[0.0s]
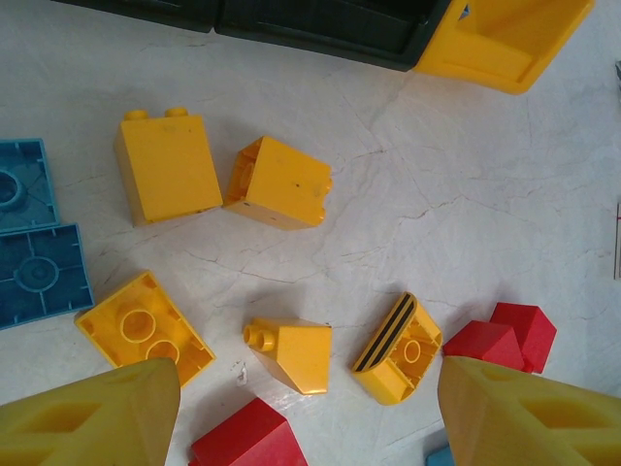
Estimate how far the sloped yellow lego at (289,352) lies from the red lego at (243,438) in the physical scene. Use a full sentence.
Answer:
A string stretched from the red lego at (243,438) to the sloped yellow lego at (289,352) would measure 4.2 centimeters.
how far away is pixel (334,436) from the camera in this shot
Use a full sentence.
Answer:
Seen from the camera, pixel (334,436) lies at a depth of 21.7 centimeters.
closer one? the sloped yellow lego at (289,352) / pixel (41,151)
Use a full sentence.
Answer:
Looking at the sloped yellow lego at (289,352) and pixel (41,151), the camera sits closer to pixel (41,151).
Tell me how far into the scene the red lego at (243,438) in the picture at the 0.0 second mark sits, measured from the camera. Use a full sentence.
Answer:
Relative to the camera, the red lego at (243,438) in the picture at the 0.0 second mark sits at a depth of 16.7 centimeters.
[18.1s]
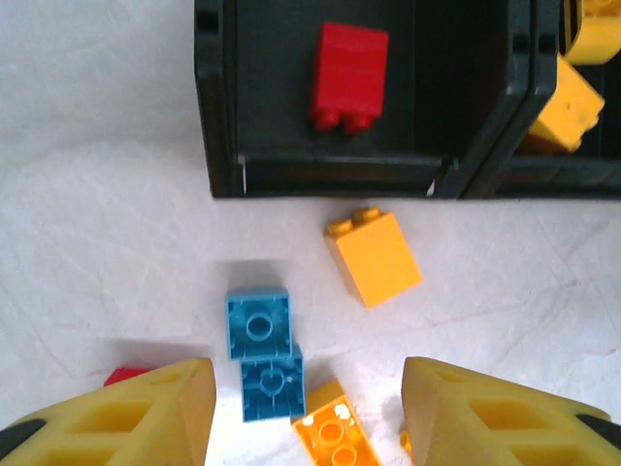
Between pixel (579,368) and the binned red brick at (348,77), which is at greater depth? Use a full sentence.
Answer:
Ranking pixel (579,368) and the binned red brick at (348,77) by depth, the farther comes out as pixel (579,368).
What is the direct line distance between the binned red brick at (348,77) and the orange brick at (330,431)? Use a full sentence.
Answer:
The vector from the binned red brick at (348,77) to the orange brick at (330,431) has a length of 17.7 centimeters.
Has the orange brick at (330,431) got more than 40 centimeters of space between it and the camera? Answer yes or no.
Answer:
no
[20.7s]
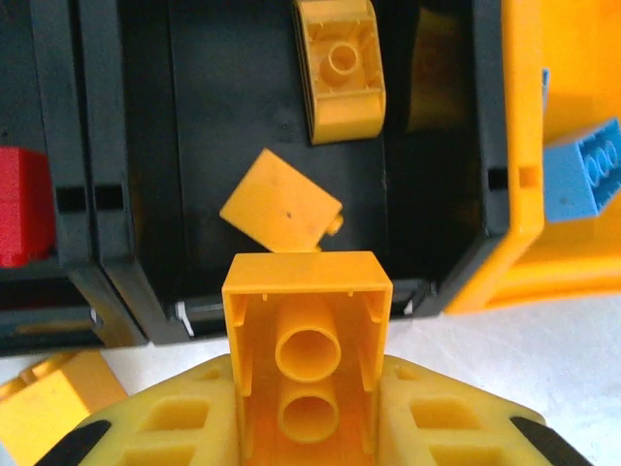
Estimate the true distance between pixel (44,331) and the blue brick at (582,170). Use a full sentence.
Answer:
The straight-line distance between pixel (44,331) and the blue brick at (582,170) is 21.6 centimeters.
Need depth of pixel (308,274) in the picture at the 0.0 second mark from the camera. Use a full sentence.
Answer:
Along the camera's viewing axis, pixel (308,274) in the picture at the 0.0 second mark is 21.4 centimeters out.
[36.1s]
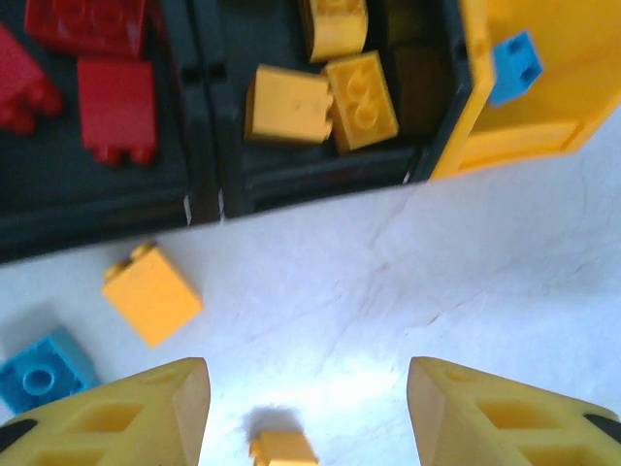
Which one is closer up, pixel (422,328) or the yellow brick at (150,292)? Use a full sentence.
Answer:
Between pixel (422,328) and the yellow brick at (150,292), the one that comes first in depth is the yellow brick at (150,292).
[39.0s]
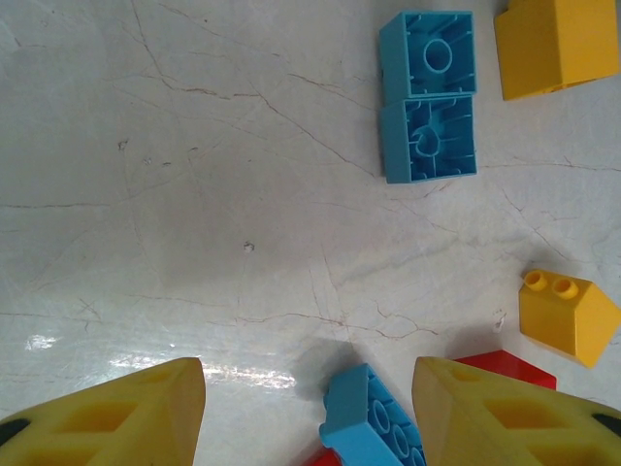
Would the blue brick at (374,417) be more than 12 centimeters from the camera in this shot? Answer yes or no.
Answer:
yes
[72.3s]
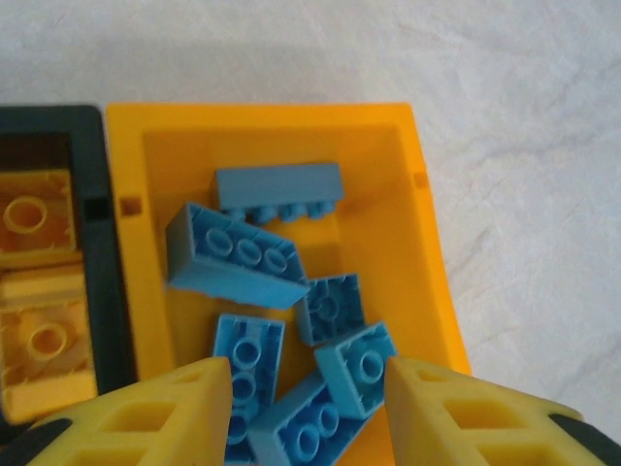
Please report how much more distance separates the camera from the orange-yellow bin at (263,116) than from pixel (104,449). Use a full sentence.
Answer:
The orange-yellow bin at (263,116) is more remote from the camera than pixel (104,449) by 8.5 centimeters.
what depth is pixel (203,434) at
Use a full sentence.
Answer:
The range from the camera to pixel (203,434) is 6.9 centimeters.
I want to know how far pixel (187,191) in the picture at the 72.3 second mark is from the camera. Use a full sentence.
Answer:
Looking through the camera, pixel (187,191) in the picture at the 72.3 second mark is about 19.7 centimeters away.
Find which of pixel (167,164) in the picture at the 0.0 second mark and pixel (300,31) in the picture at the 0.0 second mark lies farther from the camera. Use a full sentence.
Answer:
When pixel (167,164) in the picture at the 0.0 second mark and pixel (300,31) in the picture at the 0.0 second mark are compared by camera distance, the farther is pixel (300,31) in the picture at the 0.0 second mark.
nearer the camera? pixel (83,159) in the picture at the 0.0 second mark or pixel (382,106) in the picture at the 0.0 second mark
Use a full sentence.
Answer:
Looking at pixel (83,159) in the picture at the 0.0 second mark and pixel (382,106) in the picture at the 0.0 second mark, what sits nearer the lens is pixel (83,159) in the picture at the 0.0 second mark.
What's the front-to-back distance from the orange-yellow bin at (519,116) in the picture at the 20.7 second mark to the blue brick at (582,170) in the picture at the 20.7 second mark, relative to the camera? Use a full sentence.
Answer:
Measured from the camera, the blue brick at (582,170) in the picture at the 20.7 second mark sits behind the orange-yellow bin at (519,116) in the picture at the 20.7 second mark by 3.7 centimeters.
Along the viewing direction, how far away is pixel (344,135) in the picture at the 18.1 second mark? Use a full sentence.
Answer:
The depth of pixel (344,135) in the picture at the 18.1 second mark is 20.8 centimeters.
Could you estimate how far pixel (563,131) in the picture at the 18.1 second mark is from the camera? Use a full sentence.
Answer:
By my estimate, pixel (563,131) in the picture at the 18.1 second mark is 19.2 centimeters from the camera.
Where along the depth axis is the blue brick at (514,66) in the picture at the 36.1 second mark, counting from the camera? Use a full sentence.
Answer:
The z-distance from the camera to the blue brick at (514,66) in the picture at the 36.1 second mark is 22.5 centimeters.
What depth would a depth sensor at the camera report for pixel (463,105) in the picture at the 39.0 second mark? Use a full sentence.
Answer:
Pixel (463,105) in the picture at the 39.0 second mark is at a depth of 15.4 centimeters.
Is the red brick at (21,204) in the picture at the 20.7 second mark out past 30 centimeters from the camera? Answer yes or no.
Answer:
no
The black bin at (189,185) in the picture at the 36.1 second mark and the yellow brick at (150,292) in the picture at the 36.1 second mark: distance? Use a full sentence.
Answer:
The estimated distance from the yellow brick at (150,292) in the picture at the 36.1 second mark to the black bin at (189,185) in the picture at the 36.1 second mark is 5.6 centimeters.
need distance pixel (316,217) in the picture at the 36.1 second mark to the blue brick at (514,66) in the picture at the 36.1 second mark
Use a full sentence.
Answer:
The vector from pixel (316,217) in the picture at the 36.1 second mark to the blue brick at (514,66) in the picture at the 36.1 second mark has a length of 14.9 centimeters.
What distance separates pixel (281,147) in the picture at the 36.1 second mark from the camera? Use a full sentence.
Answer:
By my estimate, pixel (281,147) in the picture at the 36.1 second mark is 21.9 centimeters from the camera.
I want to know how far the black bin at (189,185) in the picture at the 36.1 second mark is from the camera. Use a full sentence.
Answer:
The z-distance from the camera to the black bin at (189,185) in the picture at the 36.1 second mark is 17.0 centimeters.
